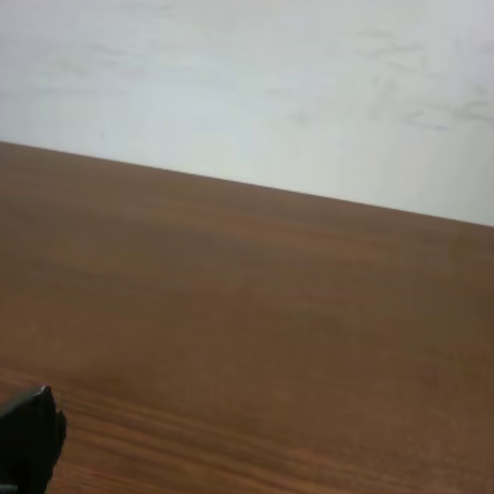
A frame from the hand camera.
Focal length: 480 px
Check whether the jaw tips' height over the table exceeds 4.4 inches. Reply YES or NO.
YES

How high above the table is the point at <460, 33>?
8.6 inches

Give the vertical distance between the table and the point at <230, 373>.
0.0 inches

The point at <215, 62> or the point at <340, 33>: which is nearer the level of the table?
the point at <215, 62>

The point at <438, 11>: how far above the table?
9.3 inches

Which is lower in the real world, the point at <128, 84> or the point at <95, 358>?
the point at <95, 358>

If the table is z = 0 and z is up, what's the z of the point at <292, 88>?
5.2 inches

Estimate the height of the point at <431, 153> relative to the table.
3.2 inches

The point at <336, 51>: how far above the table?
7.1 inches

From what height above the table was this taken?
9.9 inches

